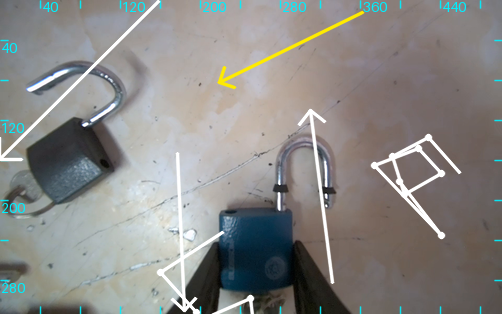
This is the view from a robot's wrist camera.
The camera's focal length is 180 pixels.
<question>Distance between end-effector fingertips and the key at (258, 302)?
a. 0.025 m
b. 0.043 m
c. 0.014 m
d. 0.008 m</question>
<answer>a</answer>
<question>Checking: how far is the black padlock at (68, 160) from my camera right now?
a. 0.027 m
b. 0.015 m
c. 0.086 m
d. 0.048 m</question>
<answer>c</answer>
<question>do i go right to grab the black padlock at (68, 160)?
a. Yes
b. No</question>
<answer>b</answer>
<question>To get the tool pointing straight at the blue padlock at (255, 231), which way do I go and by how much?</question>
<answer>right: 0.002 m, then up: 0.017 m</answer>
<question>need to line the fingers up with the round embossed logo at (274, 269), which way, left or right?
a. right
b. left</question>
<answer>a</answer>
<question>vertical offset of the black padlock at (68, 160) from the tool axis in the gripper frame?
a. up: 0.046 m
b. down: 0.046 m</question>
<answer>a</answer>
